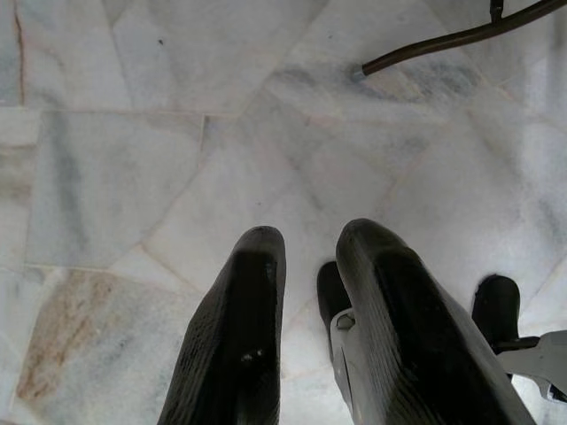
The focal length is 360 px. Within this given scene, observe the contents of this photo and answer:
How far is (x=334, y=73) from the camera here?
0.692 m

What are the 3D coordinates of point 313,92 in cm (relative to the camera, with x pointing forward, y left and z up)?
(69.3, -5.5, 23.0)

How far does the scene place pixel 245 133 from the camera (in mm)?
697

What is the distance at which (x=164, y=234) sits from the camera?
69.6cm

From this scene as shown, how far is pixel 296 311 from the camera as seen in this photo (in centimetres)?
66.2

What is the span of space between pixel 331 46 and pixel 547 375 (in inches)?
24.66

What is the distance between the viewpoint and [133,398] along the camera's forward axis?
676mm

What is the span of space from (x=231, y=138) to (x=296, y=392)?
19.41 inches

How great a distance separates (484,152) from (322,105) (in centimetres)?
31.4

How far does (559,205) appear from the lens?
64.5 centimetres

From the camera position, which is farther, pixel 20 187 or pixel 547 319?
pixel 20 187

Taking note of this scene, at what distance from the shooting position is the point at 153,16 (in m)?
0.737

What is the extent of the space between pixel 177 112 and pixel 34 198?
1.132 ft

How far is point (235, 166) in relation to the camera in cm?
69.4

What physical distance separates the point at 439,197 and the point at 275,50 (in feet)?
1.395

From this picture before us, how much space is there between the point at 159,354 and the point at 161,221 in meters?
0.254

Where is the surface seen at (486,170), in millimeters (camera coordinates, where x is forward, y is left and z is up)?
(659, -375, 75)

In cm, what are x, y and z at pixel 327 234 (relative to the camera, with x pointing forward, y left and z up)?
(67.0, -7.9, -4.4)

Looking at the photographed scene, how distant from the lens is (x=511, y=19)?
1.679 feet

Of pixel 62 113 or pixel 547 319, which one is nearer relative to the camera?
pixel 547 319
